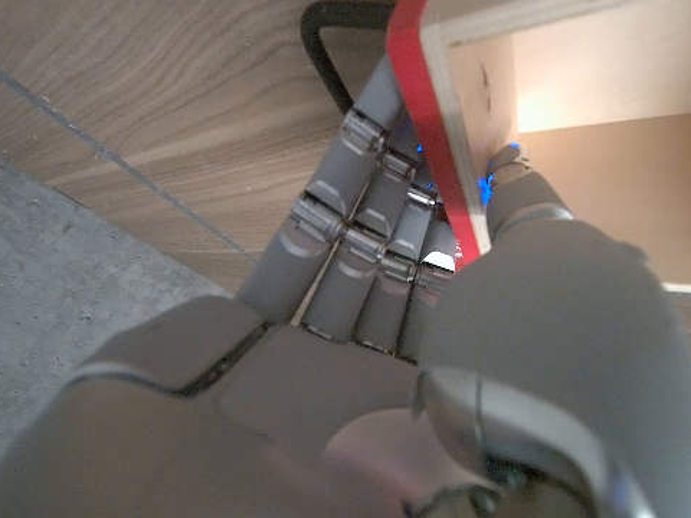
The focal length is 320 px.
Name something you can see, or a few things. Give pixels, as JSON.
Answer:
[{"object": "red panel", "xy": [429, 117]}, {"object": "open wooden drawer", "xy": [644, 158]}]

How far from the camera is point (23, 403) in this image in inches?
20.16

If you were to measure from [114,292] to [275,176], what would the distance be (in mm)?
439

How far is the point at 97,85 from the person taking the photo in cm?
29.5

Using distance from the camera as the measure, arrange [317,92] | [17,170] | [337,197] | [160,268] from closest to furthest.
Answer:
[337,197], [317,92], [17,170], [160,268]

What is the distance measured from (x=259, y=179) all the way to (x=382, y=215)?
246mm

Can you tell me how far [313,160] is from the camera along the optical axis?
281 millimetres

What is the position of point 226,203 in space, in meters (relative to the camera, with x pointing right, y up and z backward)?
(-0.135, 0.059, -0.398)

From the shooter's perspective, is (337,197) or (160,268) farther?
(160,268)

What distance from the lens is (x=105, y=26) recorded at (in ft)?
0.786

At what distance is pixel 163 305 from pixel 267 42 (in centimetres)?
57.6

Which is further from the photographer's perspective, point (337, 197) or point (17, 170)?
point (17, 170)

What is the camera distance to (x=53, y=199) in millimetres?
537

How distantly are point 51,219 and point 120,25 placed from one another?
1.376 ft

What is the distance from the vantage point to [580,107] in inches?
5.61

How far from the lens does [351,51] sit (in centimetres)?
18.9

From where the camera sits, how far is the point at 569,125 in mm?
151

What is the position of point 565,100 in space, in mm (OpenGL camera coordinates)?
(106, 71, -143)
